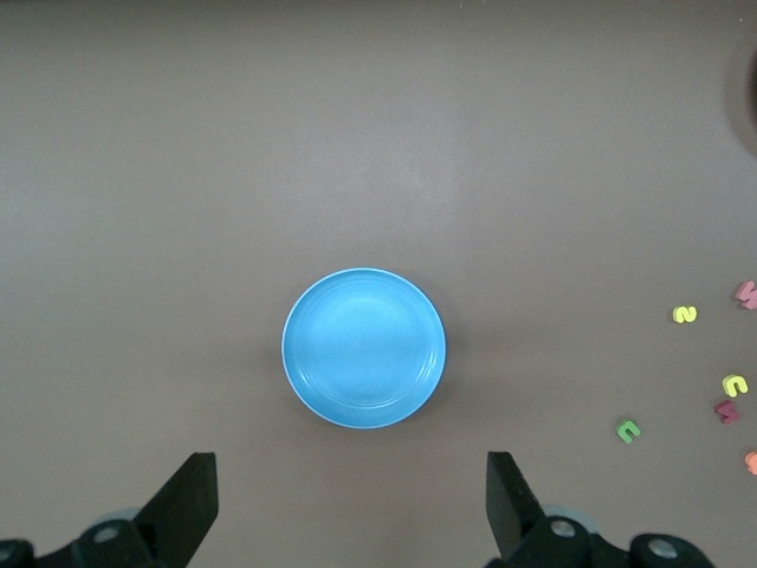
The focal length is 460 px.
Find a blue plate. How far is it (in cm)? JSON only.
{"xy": [363, 349], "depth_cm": 57.1}
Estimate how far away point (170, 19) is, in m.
0.541
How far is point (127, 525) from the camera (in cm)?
10.8
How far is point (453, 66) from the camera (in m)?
0.542
